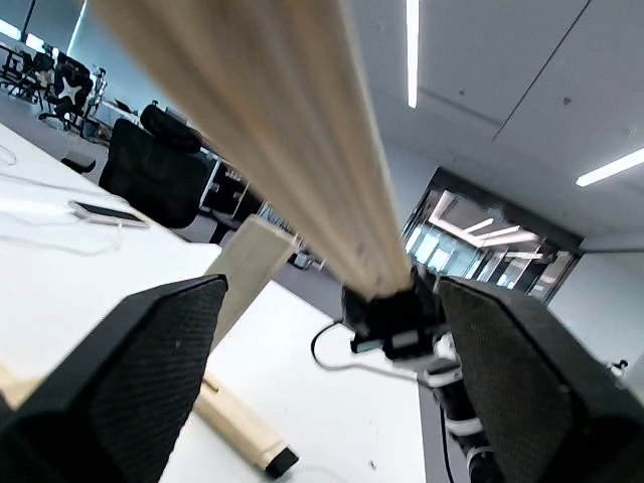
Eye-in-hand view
For the long leg seen at (293, 151) and the spot at (156, 60), whose distance to the camera is larger? -> the long leg seen at (293, 151)
Distance of the spot at (248, 398) from camera < 0.9 metres? -> yes
Camera distance of the spot at (201, 350)? -> 0.080 metres
Find the distance between the spot at (333, 36) and the camera. -> 0.066 metres
Quick one: the spot at (45, 165) or the spot at (16, 269), which is farther out from the camera? -> the spot at (45, 165)
How far are the spot at (248, 398) and the long leg seen at (293, 151) from each other? -> 0.379 metres
Along the viewing direction, how far away is the spot at (10, 259)? -> 0.404 metres
Determine the distance from the spot at (10, 259) to the spot at (156, 60). -> 0.527 metres
